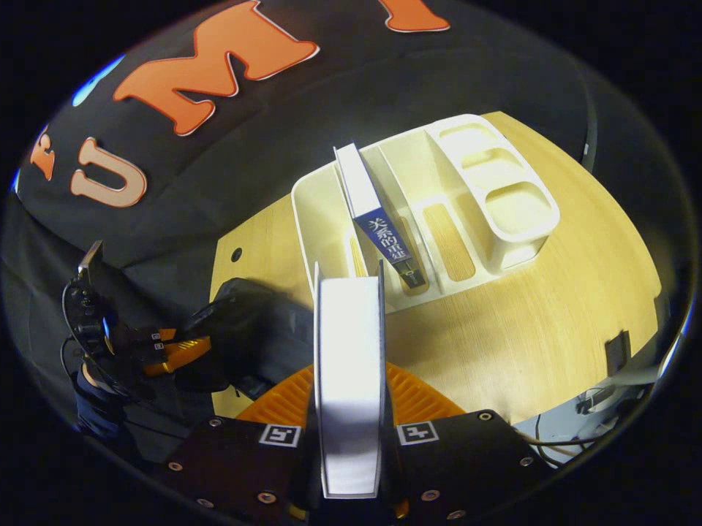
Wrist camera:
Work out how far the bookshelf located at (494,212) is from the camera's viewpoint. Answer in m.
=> 0.240 m
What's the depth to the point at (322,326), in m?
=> 0.113 m
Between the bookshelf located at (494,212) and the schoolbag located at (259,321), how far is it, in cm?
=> 46.6 cm
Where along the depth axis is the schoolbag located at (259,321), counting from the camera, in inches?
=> 17.5 in
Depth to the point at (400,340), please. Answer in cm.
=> 35.3 cm
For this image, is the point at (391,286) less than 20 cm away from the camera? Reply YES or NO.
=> NO
